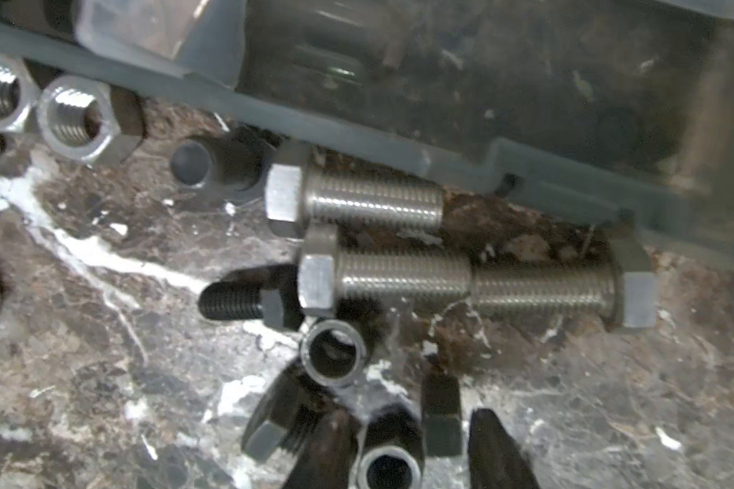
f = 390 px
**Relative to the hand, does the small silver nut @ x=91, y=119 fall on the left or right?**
Left.

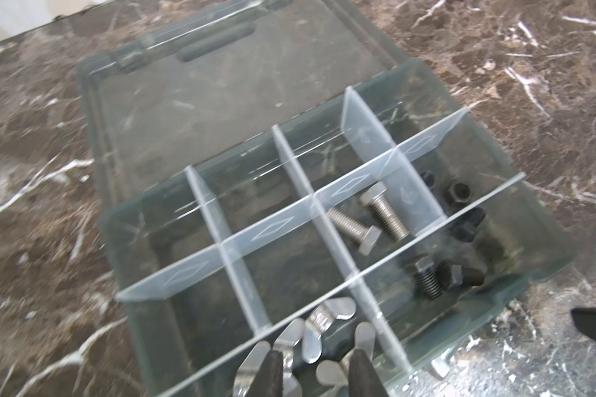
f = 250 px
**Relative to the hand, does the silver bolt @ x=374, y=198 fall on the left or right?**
Right.

